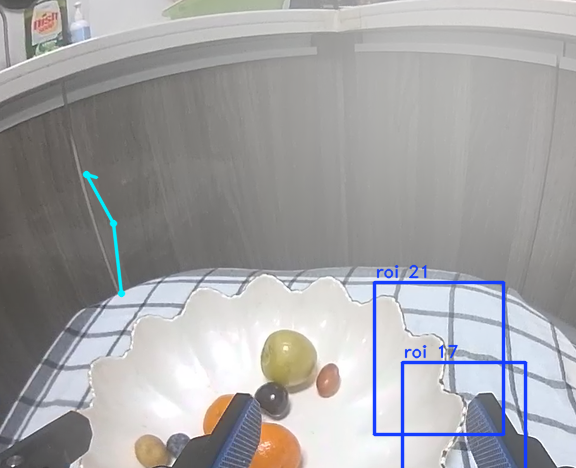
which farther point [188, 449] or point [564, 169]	point [564, 169]
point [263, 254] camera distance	27 inches
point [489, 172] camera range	17 inches
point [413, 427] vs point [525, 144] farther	point [525, 144]
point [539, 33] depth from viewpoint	12 inches
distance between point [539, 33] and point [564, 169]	6 inches
